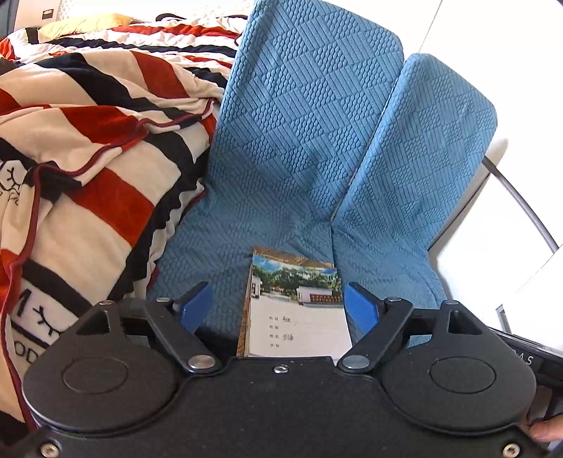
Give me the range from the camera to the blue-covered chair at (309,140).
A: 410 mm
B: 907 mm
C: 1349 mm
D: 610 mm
D: 610 mm
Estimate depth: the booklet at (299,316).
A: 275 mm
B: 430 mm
B: 430 mm
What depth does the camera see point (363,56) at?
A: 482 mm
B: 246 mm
A: 482 mm
